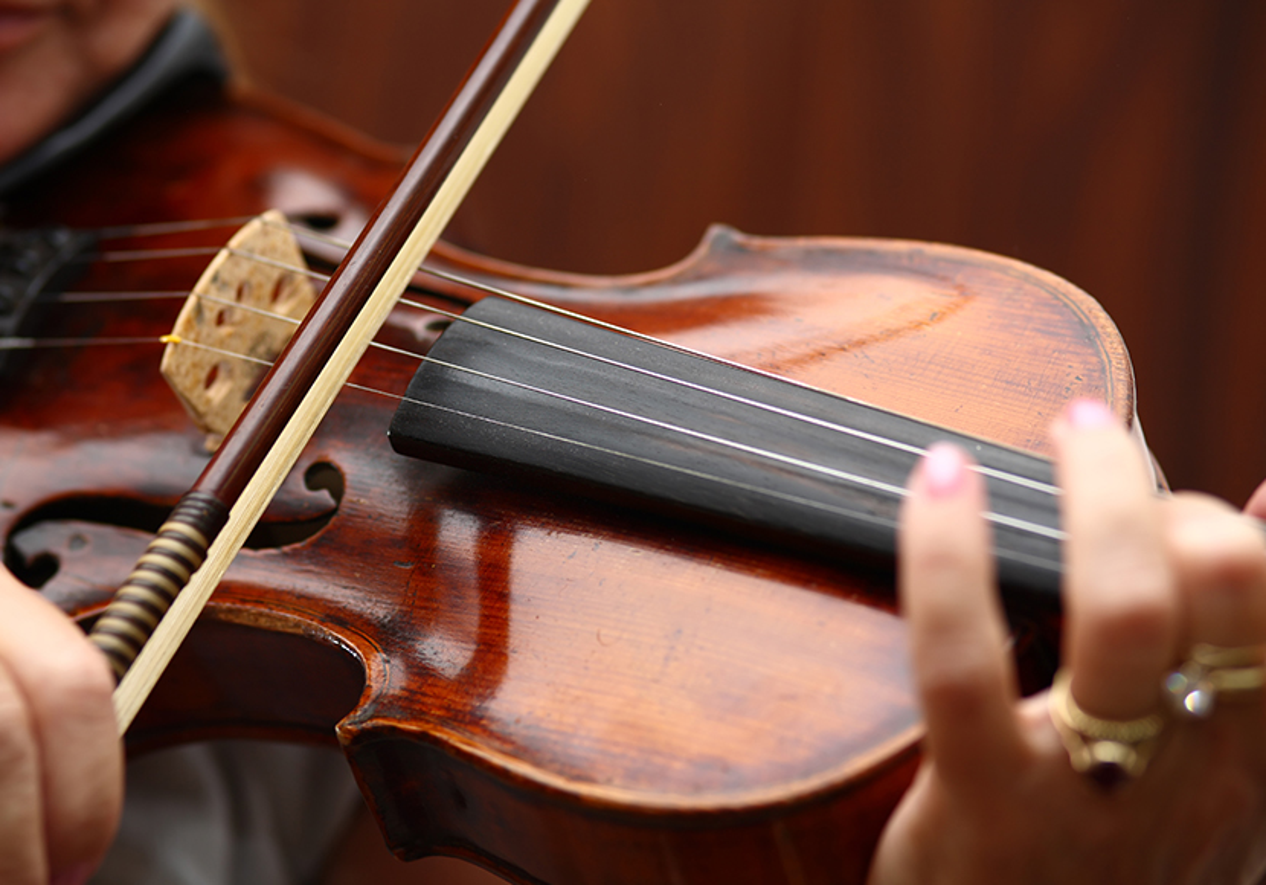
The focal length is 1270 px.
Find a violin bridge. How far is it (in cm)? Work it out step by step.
Position in the image: (238, 324)
Endpoints: (192, 418), (284, 217)
Size in the image = sqrt((284 - 192)**2 + (418 - 217)**2) = 221 px
Actual size ~ 4.4 cm
Depth = focal length * actual size / size in the image = 1270 * 4.4 / 221 = 25.3 cm
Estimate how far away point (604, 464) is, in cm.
21.0
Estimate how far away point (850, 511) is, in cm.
19.5
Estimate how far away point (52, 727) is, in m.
0.17
